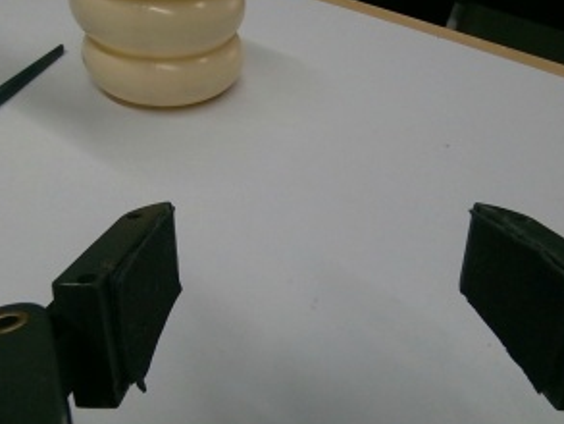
**I'd like to know the distance between the surface at (41, 259) and the surface at (318, 286). Use inches. Use a full sentence.**
The surface at (318, 286) lies at a distance from the surface at (41, 259) of about 4.7 inches.

**What distance is the surface at (41, 259) from the camera at, in inches? Use a full sentence.**
The estimated depth of the surface at (41, 259) from the camera is 7.0 inches.

**Does the surface at (445, 83) lie farther from the camera than the surface at (399, 257)?**
Yes.

**How far away does the surface at (318, 286) sit from the point where this was shot, in inches? Use a full sentence.**
Along the camera's viewing axis, the surface at (318, 286) is 7.1 inches out.

**Distance between the surface at (399, 257) and the surface at (447, 280) please
Use inches. Use a full sentence.**
The straight-line distance between the surface at (399, 257) and the surface at (447, 280) is 0.9 inches.

